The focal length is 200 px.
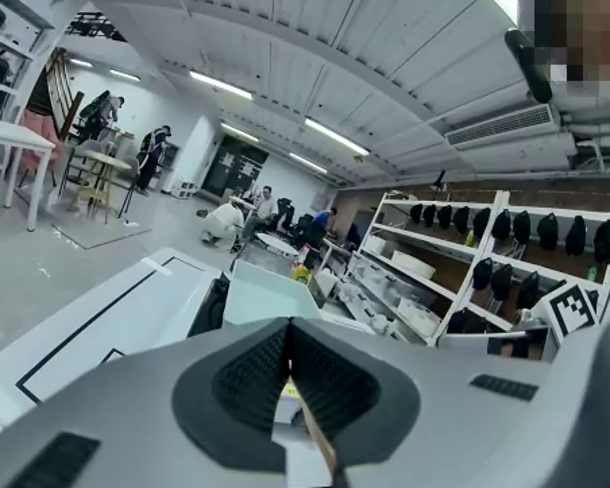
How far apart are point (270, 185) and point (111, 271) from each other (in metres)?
3.744

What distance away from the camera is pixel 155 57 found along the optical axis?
2508mm

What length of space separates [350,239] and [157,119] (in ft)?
17.357

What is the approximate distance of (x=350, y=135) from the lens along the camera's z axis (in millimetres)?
3619

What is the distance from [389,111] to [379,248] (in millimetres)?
1937

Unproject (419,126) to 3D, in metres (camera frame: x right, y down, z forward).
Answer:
(1.486, -1.460, 2.192)

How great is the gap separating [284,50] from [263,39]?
0.295 meters

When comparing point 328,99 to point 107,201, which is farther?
point 328,99

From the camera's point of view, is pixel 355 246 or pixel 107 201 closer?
pixel 107 201

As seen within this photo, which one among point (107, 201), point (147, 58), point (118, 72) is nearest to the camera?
point (107, 201)

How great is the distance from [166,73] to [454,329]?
21.099 feet

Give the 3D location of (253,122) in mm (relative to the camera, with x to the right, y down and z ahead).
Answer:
(-1200, -2886, 4209)

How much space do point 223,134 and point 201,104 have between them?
88.6 centimetres

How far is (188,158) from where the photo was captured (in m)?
4.063

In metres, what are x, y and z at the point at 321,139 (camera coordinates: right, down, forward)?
(0.394, -2.242, 4.053)

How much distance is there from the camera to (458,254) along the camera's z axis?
1.907 meters

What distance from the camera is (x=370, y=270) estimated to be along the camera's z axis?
2.934 metres

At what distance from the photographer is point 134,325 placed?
0.877ft

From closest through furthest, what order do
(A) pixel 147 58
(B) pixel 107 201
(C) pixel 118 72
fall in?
(B) pixel 107 201
(A) pixel 147 58
(C) pixel 118 72

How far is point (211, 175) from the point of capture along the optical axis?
4366 mm

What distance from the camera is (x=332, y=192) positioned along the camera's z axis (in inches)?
191.26

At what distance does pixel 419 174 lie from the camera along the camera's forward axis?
3588 mm

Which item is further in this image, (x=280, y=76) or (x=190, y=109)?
(x=190, y=109)
